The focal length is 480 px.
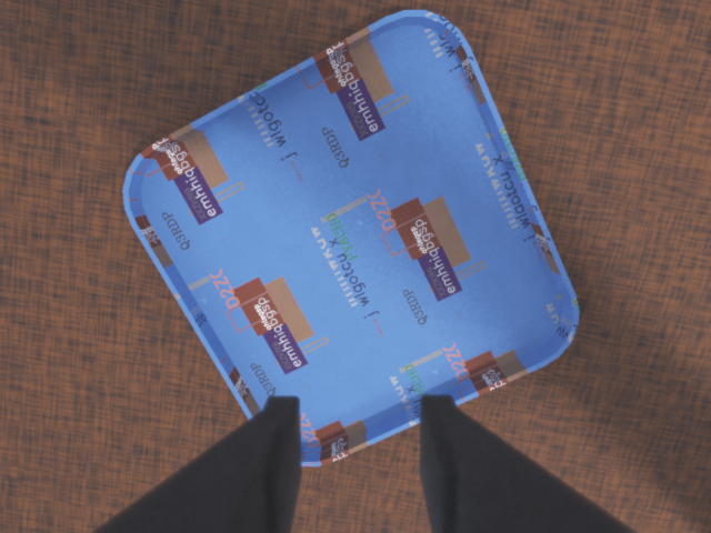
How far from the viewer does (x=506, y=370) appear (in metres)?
0.285

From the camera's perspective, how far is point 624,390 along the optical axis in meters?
0.299

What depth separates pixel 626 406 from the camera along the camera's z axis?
0.301 m

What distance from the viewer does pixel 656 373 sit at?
0.296m

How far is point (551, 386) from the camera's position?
0.298 m

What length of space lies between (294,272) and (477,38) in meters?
0.164

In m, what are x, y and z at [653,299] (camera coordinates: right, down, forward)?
(0.180, 0.020, 0.286)

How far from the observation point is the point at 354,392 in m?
0.296

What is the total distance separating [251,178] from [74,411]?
0.189m

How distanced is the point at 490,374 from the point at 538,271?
0.069 metres

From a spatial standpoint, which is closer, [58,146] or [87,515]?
[58,146]

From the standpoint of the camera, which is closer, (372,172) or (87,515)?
(372,172)

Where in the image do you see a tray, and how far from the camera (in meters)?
[357, 237], 0.276 meters

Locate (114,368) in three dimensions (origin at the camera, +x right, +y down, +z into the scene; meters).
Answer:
(-0.150, 0.063, 0.296)

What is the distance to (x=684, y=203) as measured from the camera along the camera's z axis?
0.901 ft

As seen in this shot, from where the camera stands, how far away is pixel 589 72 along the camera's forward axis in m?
0.260

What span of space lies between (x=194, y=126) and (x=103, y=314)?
130 mm
